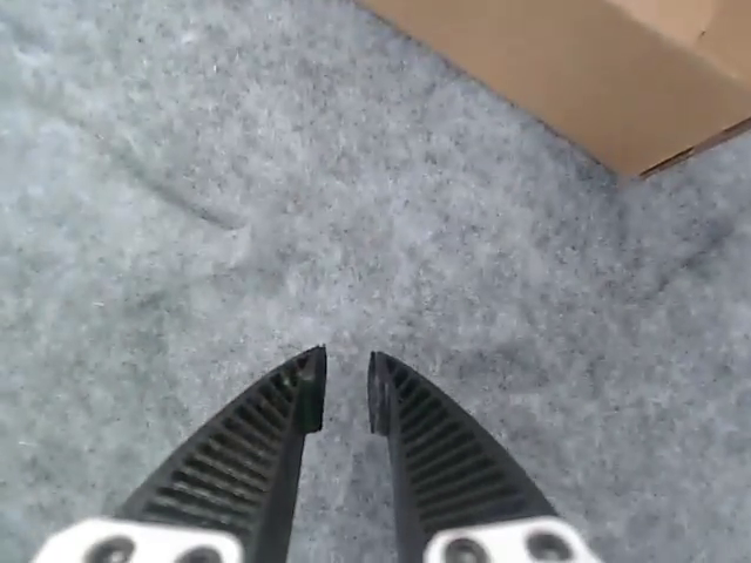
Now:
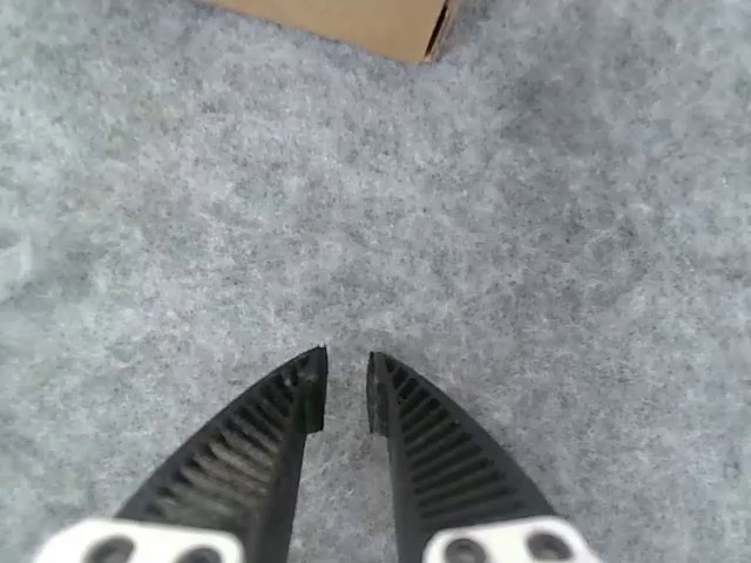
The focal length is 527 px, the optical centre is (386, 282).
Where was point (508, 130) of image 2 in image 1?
[688, 261]
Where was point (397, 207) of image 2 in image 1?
[569, 299]
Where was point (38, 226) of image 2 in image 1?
[257, 217]
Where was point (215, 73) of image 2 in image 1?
[445, 130]
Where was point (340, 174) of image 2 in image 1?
[527, 253]
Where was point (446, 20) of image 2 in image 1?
[683, 156]
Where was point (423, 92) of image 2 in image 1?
[620, 203]
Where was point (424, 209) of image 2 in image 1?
[592, 309]
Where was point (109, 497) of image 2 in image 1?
hidden
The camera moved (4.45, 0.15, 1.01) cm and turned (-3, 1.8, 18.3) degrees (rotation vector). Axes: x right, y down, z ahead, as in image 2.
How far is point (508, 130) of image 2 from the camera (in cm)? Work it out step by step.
Match in image 1: (688, 261)
Lens distortion: small
Corrected for the turn = (688, 261) rotated by (3, -1.8, -18.3) degrees = (643, 144)
Disparity in x = 643 - 508 = 135 px
Pixels from centre = 643 - 386 = 257 px
Depth = (focal length * move right - pixels from centre * move ahead) / disparity = (527 * 4.45 - 257 * 1.01) / 135 = (2345.15 - 259.57) / 135 = 2085.58 / 135 = 15.4 cm
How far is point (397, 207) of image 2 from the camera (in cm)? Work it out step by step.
Match in image 1: (569, 299)
Lens distortion: small
Corrected for the turn = (569, 299) rotated by (3, -1.8, -18.3) degrees = (543, 217)
Disparity in x = 543 - 397 = 146 px
Pixels from centre = 543 - 386 = 157 px
Depth = (focal length * move right - pixels from centre * move ahead) / disparity = (527 * 4.45 - 157 * 1.01) / 146 = (2345.15 - 158.57) / 146 = 2186.58 / 146 = 15.0 cm
